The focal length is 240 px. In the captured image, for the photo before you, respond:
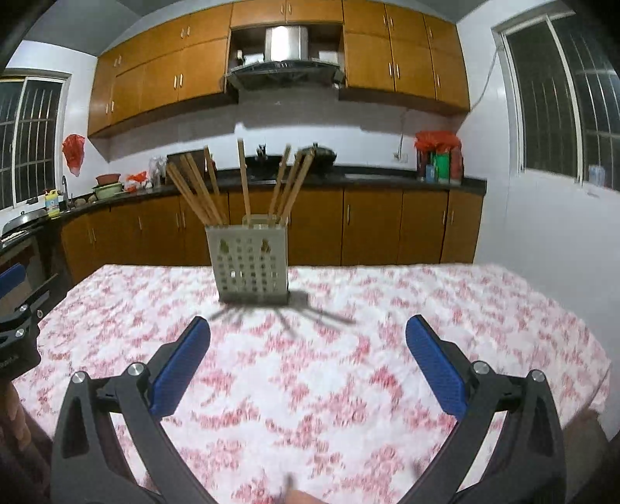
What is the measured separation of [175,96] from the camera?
1.388 m

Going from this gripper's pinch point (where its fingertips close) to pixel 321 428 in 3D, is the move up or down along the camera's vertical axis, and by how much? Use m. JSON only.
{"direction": "down", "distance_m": 0.140}

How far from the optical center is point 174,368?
7.2 cm

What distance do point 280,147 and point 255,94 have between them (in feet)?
1.907

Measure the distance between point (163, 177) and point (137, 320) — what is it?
6.850ft

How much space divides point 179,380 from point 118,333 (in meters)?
0.360

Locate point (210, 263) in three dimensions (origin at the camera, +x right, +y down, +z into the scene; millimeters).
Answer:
(-730, 81, 1664)

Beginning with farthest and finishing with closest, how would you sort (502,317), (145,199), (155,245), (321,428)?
(155,245)
(145,199)
(502,317)
(321,428)

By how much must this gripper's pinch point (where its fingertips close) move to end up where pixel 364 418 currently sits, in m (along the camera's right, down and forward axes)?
(0.057, 0.137, 0.071)

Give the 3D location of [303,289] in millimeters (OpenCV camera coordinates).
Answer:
(-11, 72, 466)

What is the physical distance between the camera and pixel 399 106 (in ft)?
5.861

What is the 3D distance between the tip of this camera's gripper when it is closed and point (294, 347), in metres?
0.204

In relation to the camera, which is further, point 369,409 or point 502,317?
point 502,317

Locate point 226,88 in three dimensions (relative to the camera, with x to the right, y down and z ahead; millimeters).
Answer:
(-633, -1269, 1436)

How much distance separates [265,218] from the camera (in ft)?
1.356

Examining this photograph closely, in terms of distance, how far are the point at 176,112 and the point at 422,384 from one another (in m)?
2.469

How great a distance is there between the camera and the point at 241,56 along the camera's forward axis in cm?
152.7

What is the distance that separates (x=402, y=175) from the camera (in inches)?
78.46

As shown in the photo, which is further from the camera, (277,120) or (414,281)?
(277,120)

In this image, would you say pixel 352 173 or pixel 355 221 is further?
pixel 352 173

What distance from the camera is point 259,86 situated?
65.33 inches

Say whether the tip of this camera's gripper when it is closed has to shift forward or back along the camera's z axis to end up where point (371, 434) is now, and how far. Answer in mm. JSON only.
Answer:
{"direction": "forward", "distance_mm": 51}

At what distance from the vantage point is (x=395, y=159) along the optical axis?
6.444 feet

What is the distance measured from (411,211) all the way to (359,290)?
1.310 meters

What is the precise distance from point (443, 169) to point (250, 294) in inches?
79.84

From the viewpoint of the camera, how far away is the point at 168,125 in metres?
1.797

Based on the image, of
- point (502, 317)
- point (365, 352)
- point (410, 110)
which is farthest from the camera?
point (410, 110)
